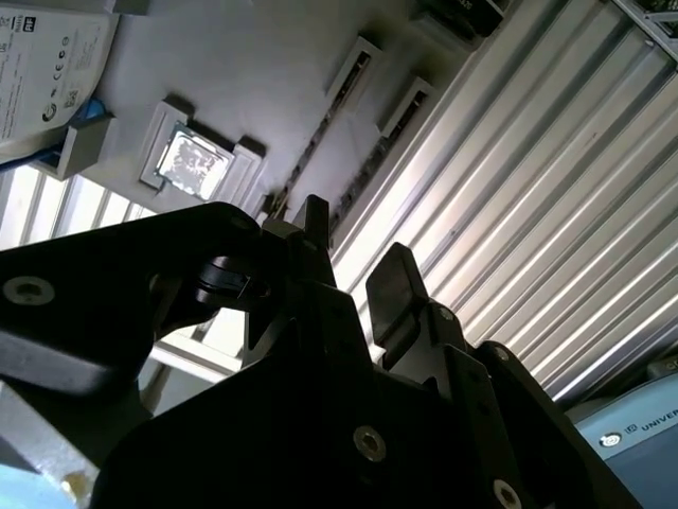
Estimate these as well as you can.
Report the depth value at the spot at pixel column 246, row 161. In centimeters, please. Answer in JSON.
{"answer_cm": 24.9}
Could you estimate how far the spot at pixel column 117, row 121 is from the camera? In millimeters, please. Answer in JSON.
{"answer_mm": 246}
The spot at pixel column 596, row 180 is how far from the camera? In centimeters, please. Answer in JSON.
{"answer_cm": 27.4}
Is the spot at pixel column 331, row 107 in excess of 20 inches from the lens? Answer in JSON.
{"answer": false}
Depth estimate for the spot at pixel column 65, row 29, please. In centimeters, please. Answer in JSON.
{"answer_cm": 18.1}
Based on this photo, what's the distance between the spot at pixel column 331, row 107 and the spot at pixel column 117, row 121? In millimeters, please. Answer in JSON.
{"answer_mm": 127}
